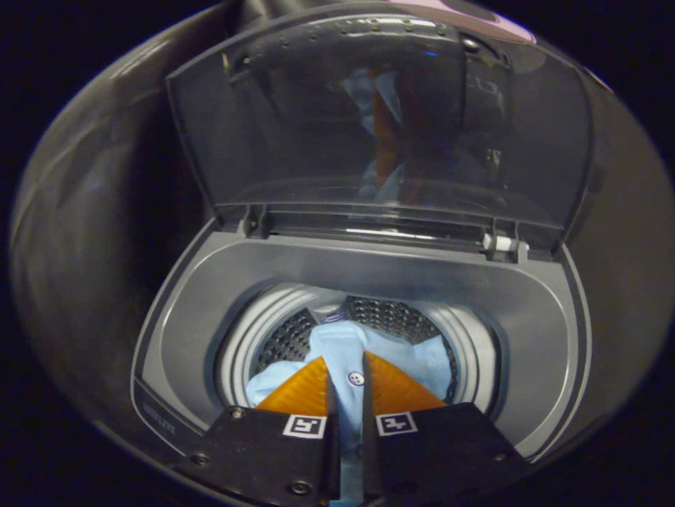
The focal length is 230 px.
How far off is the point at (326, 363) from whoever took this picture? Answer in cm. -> Roughly 11.5 cm
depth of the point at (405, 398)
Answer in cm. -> Roughly 7.7 cm
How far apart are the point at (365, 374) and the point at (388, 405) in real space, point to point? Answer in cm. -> Roughly 3.0 cm
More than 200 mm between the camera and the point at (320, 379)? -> Nope
